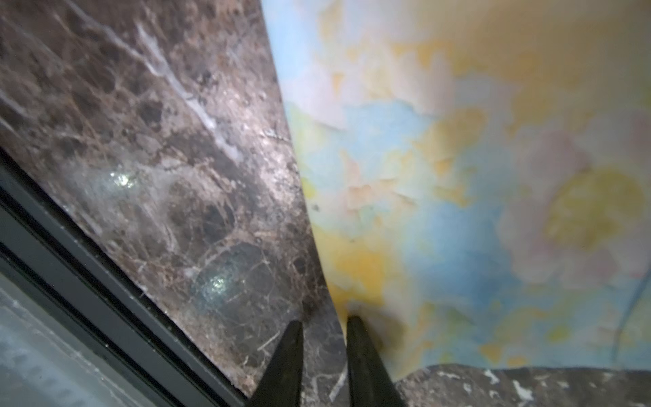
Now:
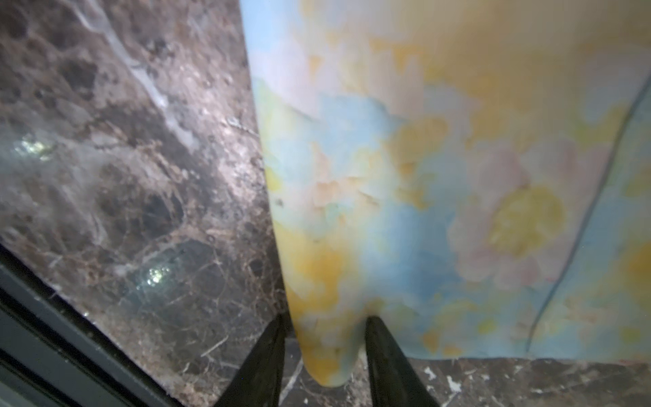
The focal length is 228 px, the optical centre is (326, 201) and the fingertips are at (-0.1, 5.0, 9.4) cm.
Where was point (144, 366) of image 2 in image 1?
[212, 357]
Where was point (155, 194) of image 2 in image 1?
[211, 204]
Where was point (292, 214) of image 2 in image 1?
[328, 217]
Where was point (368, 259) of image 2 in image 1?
[409, 259]
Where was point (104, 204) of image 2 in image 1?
[173, 216]
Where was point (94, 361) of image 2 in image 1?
[174, 351]
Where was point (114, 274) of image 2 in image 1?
[184, 276]
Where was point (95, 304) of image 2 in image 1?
[172, 302]
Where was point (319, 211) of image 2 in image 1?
[354, 213]
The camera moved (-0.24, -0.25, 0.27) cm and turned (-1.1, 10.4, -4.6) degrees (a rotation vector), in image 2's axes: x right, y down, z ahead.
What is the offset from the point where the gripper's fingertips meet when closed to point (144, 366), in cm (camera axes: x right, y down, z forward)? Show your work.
In image 1: (212, 357)
Lens distortion: small
Corrected for the turn = (212, 357) rotated by (1.1, -10.4, 4.6) degrees = (142, 357)
Parallax in y = 357 - 366 = -9 px, too small to triangulate
Estimated depth ≈ 10.6 cm
Right of the camera ≈ -8.5 cm
Down from the camera ≈ 7.2 cm
From the fingertips = (right, down, depth) - fingertips = (-8.5, 7.2, 10.6) - (-0.1, 5.0, 9.4) = (-8.4, 2.2, 1.2) cm
Between the fingers? no
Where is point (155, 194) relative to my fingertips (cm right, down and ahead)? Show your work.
In image 1: (211, 204)
Lens distortion: small
Corrected for the turn = (211, 204) rotated by (1.1, -10.4, 4.6) degrees = (153, 188)
Parallax in y = 188 - 194 = -6 px, too small to triangulate
Estimated depth ≈ 7.6 cm
Right of the camera = (x - centre x) × depth / focal length = (155 - 326) × 7.6 / 228 = -5.7 cm
Down from the camera = (y - centre y) × depth / focal length = (194 - 201) × 7.6 / 228 = -0.2 cm
From the fingertips = (right, down, depth) - fingertips = (-5.7, -0.2, 7.6) - (-0.1, 5.0, 9.4) = (-5.6, -5.2, -1.8) cm
Between the fingers? no
